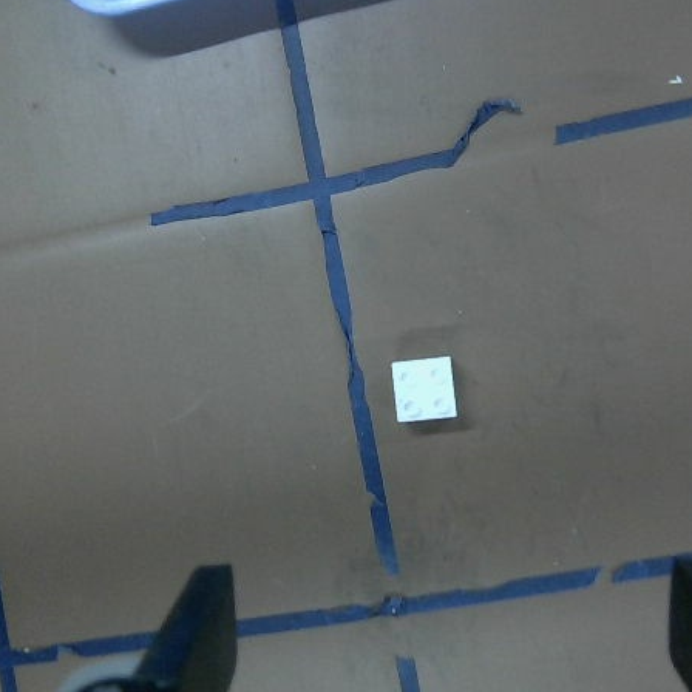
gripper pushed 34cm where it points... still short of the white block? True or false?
false
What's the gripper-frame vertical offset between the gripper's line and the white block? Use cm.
0.6cm up
